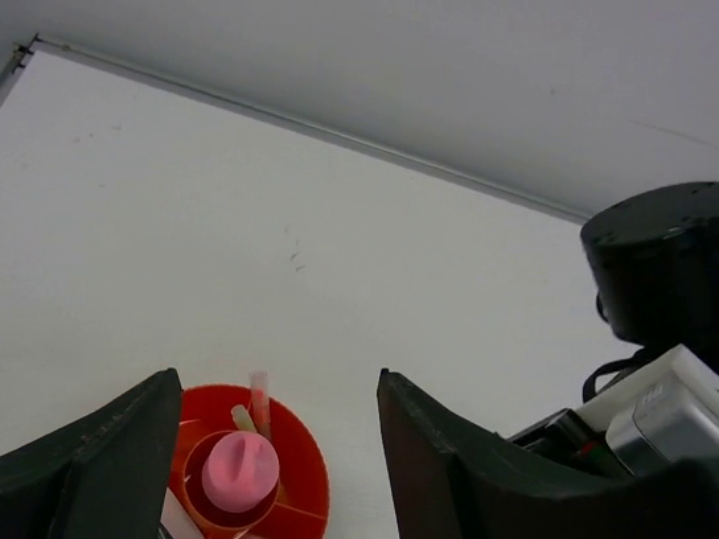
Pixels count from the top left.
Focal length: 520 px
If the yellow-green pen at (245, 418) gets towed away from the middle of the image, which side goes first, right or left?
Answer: Left.
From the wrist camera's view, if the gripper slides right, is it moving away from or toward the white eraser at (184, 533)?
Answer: Away from.
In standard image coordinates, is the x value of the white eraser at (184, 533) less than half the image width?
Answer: Yes.
